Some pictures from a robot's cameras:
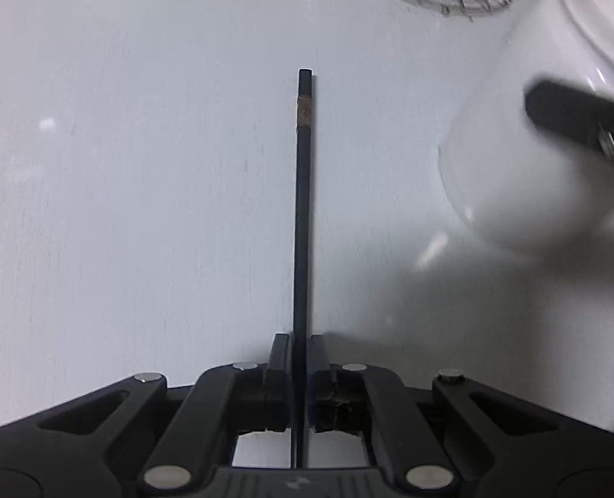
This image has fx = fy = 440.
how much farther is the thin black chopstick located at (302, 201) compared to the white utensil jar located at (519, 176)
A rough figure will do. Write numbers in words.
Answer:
Thirty-six millimetres
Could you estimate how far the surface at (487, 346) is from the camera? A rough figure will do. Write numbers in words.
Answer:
One hundred eighty-nine millimetres
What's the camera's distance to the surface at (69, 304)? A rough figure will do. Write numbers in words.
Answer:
One hundred seventy millimetres
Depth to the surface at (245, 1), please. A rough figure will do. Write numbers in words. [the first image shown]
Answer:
Two hundred fifty millimetres
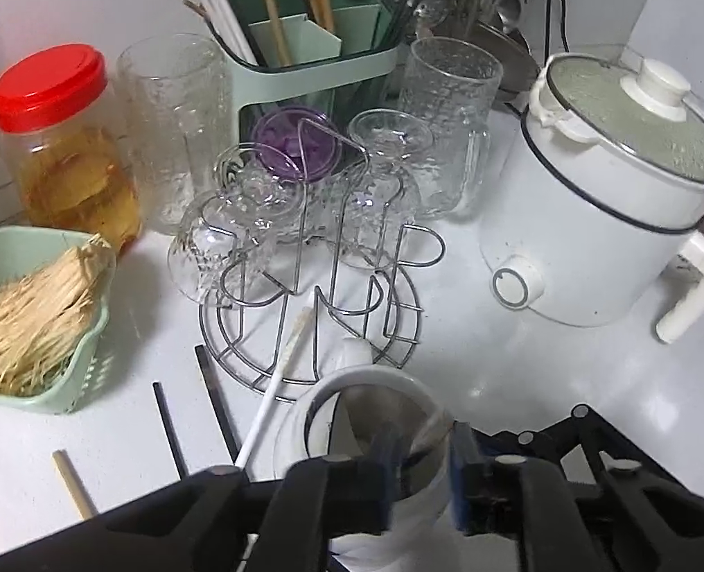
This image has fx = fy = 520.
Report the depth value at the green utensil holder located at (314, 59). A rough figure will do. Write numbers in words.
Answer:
Three hundred ninety-five millimetres
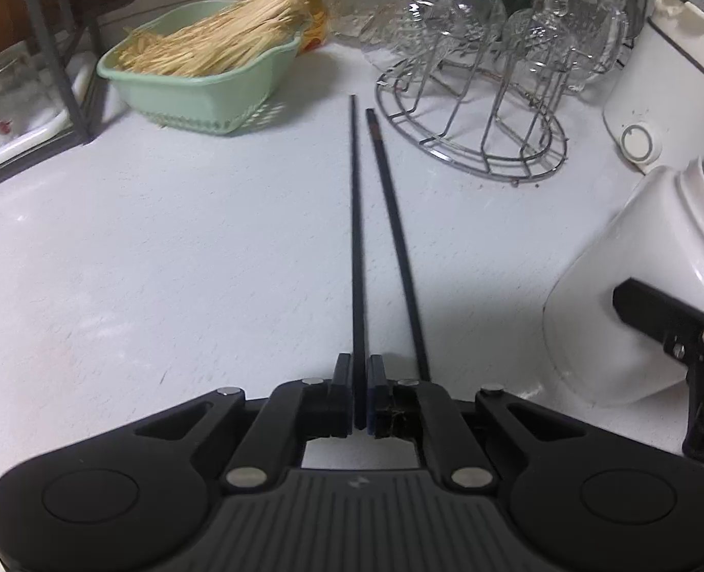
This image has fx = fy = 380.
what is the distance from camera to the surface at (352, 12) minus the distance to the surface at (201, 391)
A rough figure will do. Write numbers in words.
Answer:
One hundred thirty-one millimetres
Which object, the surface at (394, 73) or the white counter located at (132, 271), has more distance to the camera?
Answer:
The surface at (394, 73)
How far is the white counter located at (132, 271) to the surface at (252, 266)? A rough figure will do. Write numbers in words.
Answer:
Seventy-two millimetres
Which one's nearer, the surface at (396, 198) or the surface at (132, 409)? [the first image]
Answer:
The surface at (132, 409)
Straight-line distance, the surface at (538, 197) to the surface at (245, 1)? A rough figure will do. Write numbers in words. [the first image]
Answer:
Two hundred nine millimetres
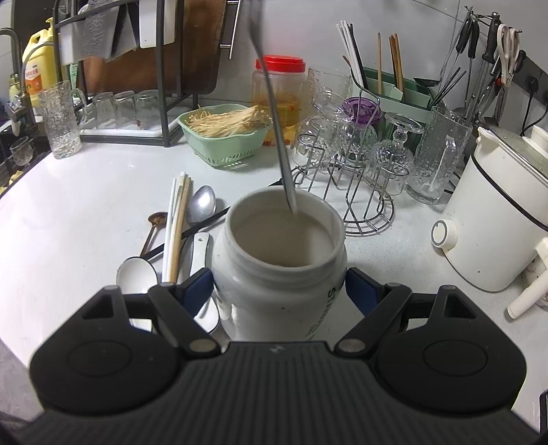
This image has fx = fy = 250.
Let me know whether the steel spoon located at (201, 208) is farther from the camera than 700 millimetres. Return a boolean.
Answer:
False
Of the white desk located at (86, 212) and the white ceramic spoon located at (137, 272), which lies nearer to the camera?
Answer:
The white ceramic spoon
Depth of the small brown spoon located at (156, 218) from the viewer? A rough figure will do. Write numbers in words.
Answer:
Two hundred ninety-three millimetres
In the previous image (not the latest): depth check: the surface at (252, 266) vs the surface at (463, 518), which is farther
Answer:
The surface at (252, 266)
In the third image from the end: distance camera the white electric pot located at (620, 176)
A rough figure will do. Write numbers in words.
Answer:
Three hundred one millimetres
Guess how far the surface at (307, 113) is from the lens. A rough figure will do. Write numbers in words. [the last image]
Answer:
Four hundred thirty-two millimetres
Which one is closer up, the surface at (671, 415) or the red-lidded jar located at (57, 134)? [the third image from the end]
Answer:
The red-lidded jar located at (57, 134)
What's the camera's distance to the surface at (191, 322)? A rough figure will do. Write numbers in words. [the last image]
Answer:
Sixty-five millimetres
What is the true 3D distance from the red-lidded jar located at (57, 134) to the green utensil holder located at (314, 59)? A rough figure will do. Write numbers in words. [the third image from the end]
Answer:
Two hundred seven millimetres
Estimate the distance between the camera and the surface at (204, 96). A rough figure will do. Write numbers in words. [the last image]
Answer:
Five hundred thirty-seven millimetres
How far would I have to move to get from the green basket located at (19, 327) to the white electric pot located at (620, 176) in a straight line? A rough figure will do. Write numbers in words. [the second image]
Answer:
Four hundred millimetres
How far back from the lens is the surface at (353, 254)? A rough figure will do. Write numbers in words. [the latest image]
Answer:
Two hundred eighty-nine millimetres
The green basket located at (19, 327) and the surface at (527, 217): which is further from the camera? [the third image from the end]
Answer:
The surface at (527, 217)
